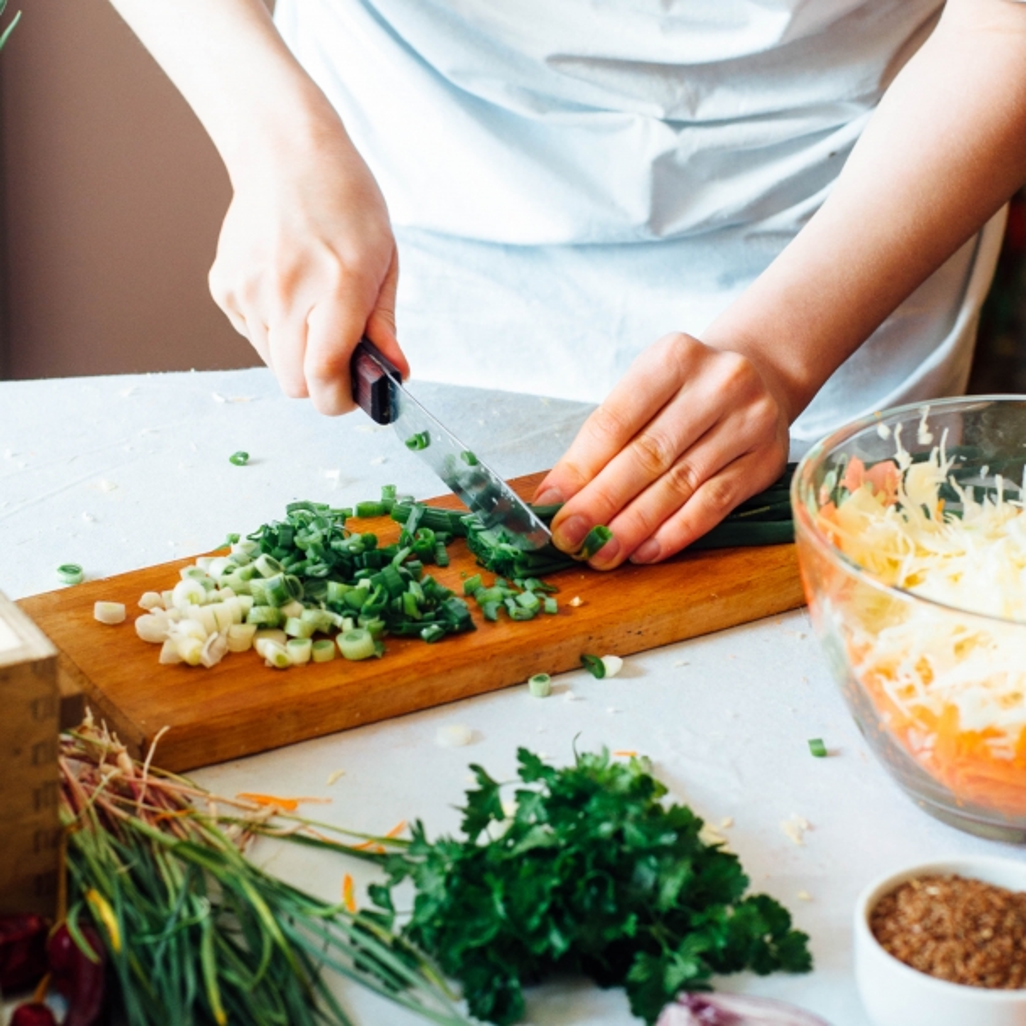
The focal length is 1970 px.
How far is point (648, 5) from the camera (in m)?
1.224
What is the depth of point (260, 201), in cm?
113.2
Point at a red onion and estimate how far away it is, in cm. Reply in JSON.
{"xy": [734, 1011], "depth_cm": 75.5}
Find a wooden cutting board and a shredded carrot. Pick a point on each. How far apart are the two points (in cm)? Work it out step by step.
Wooden cutting board: pixel (410, 664), depth ~ 96.8 cm
Shredded carrot: pixel (279, 800), depth ~ 89.5 cm
Offset across the image ~ 8.0 cm
Depth offset = 96.8 - 89.5 = 7.3 cm
Total distance = sqrt(offset across the image**2 + depth offset**2) = sqrt(8.0**2 + 7.3**2) = 10.8 cm
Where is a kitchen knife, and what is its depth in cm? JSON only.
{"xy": [441, 449], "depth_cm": 111.4}
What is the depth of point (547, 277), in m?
1.327
